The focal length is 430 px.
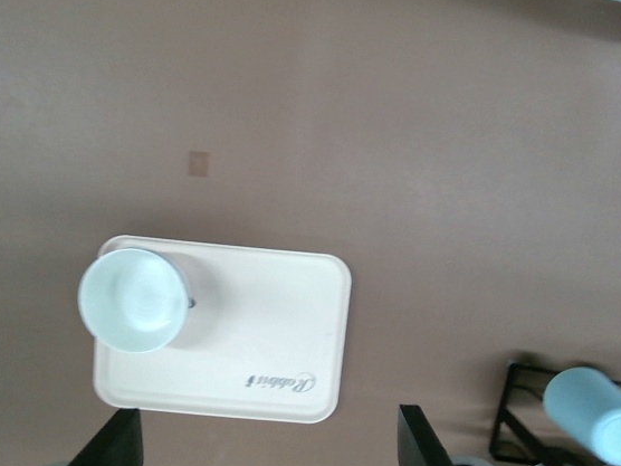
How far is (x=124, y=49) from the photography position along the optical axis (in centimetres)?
50.1

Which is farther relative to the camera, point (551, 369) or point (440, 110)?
point (551, 369)

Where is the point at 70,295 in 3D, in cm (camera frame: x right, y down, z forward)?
(-29.8, 7.8, 52.5)

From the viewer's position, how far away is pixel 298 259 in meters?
0.530

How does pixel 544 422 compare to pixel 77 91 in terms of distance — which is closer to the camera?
pixel 77 91

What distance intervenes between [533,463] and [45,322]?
2.157ft

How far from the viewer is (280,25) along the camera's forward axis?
0.506 meters

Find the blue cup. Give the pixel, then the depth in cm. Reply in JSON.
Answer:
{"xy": [598, 416], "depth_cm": 40.6}

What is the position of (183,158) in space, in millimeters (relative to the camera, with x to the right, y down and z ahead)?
(-151, -89, 515)

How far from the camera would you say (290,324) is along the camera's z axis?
0.537m

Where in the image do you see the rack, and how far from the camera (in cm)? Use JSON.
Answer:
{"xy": [514, 418], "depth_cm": 52.3}

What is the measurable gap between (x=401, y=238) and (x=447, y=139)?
13.0cm

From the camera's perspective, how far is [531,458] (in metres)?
0.564

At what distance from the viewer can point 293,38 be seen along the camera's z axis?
0.508 meters

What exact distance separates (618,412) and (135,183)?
0.556 m

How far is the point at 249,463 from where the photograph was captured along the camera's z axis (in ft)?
1.820

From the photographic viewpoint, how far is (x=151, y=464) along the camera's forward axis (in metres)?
0.549

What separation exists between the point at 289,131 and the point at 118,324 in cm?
30.5

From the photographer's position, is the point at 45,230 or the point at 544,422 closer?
the point at 45,230
